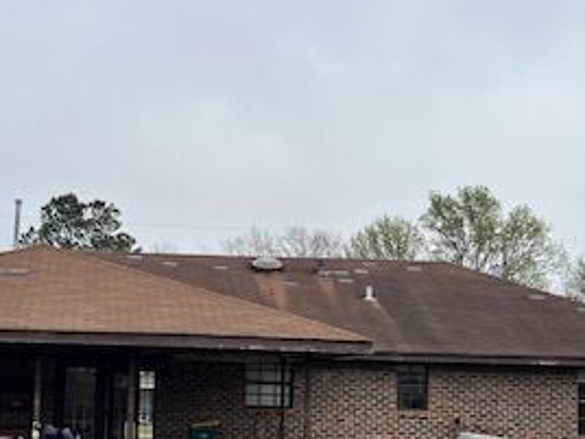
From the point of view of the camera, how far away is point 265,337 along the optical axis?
12527mm

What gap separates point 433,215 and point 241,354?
31717 millimetres

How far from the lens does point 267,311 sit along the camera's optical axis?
14.4 meters

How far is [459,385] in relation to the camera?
649 inches

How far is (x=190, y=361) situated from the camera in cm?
1553

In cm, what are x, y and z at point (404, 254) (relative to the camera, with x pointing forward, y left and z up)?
(4406, -526, -175)

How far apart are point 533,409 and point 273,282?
607 centimetres

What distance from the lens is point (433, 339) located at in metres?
16.6

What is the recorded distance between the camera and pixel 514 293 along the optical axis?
20.0 meters

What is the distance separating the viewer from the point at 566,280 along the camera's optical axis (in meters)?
48.7

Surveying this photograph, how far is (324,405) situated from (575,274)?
119ft

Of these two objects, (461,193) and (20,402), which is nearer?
(20,402)

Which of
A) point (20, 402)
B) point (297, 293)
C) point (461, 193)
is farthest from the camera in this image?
point (461, 193)

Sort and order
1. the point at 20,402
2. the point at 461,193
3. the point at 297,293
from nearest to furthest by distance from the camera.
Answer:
the point at 20,402
the point at 297,293
the point at 461,193

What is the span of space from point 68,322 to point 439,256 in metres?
33.9

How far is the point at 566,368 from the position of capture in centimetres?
1660

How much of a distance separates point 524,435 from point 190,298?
665 centimetres

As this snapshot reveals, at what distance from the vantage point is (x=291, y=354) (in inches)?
545

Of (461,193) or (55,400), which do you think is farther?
(461,193)

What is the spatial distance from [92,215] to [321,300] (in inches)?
1186

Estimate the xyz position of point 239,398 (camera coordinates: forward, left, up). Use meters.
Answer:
(15.67, 0.93, -3.14)

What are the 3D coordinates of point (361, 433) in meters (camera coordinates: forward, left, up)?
(15.99, -1.22, -3.80)
